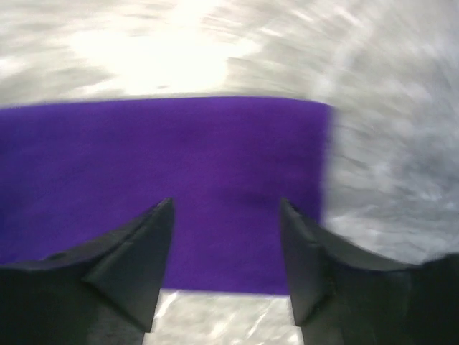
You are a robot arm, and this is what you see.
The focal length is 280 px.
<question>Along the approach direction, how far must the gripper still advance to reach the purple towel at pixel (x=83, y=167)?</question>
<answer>5.9 centimeters</answer>
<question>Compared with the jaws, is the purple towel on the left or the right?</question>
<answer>Left</answer>
